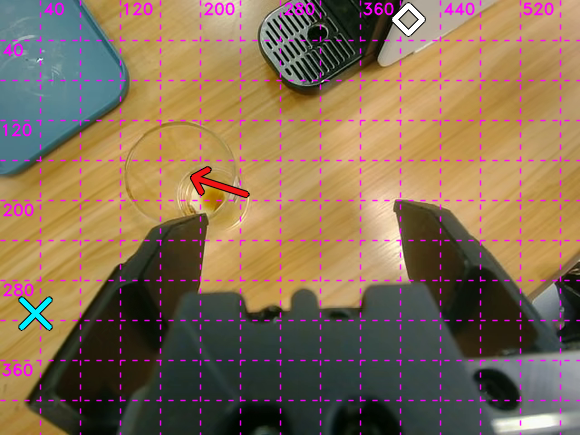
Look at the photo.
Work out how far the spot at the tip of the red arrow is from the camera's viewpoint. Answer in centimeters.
25.6 cm

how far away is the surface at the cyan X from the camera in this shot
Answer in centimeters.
24.2 cm

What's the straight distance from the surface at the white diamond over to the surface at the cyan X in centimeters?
41.0 cm

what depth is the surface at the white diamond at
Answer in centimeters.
21.1 cm

